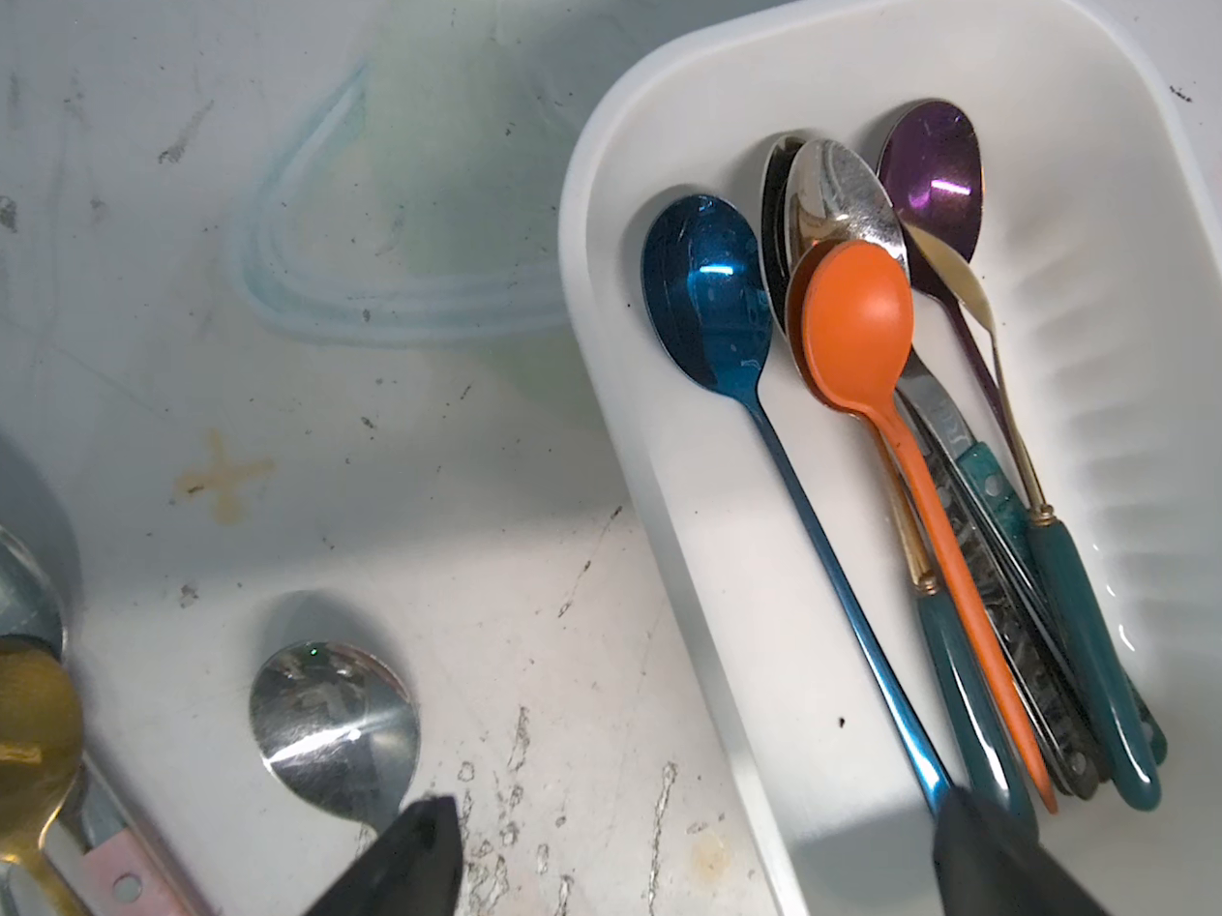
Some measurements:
<question>Any idea how wide the silver spoon at (334, 721) is (cm)?</question>
<answer>Maybe 4.4 cm.</answer>
<question>please estimate depth for the orange spoon at (849, 313)
Give it in cm.</question>
<answer>It's 18.5 cm away.</answer>
